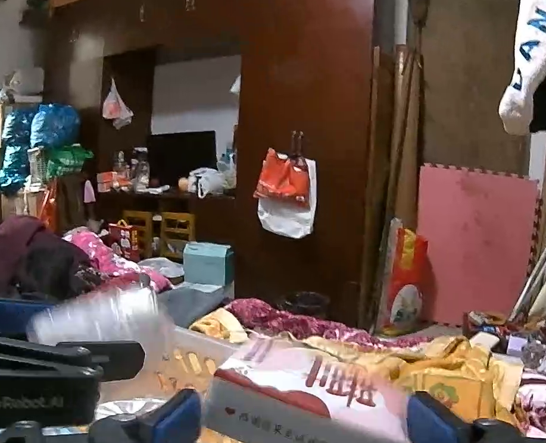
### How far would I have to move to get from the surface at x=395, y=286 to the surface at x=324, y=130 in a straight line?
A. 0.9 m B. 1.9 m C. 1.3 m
A

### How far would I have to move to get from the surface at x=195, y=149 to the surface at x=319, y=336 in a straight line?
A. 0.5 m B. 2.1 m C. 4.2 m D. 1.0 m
B

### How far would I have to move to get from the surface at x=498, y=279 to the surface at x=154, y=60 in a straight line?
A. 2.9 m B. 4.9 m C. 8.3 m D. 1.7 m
A

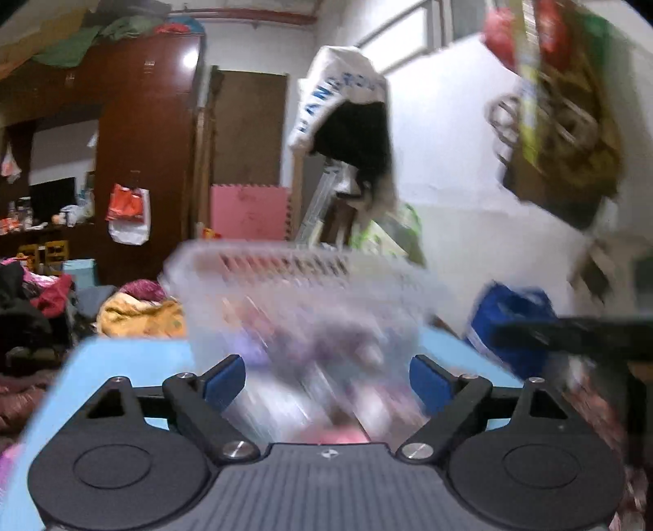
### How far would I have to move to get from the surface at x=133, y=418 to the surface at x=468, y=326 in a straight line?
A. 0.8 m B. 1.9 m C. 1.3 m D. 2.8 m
A

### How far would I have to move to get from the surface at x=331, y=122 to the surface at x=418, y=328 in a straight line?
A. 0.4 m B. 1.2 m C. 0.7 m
B

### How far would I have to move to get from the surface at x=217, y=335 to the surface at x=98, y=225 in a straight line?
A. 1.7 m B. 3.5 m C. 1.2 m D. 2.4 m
D

